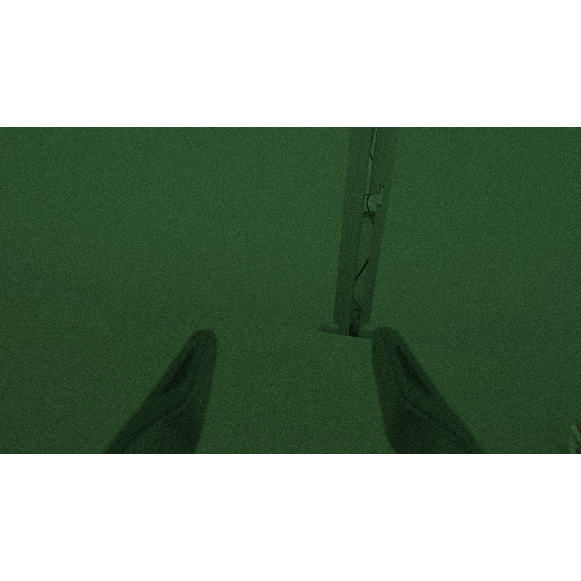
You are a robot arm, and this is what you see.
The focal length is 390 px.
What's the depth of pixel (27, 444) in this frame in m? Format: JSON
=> {"estimate_m": 0.262}
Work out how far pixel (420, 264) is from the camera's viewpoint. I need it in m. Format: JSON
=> {"estimate_m": 0.688}
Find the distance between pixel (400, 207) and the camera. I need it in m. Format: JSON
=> {"estimate_m": 0.662}
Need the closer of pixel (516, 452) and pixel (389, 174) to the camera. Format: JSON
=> {"estimate": "pixel (516, 452)"}
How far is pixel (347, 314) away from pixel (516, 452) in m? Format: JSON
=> {"estimate_m": 0.482}
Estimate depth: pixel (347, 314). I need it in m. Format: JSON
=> {"estimate_m": 0.745}
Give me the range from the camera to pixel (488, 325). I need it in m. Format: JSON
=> {"estimate_m": 0.697}
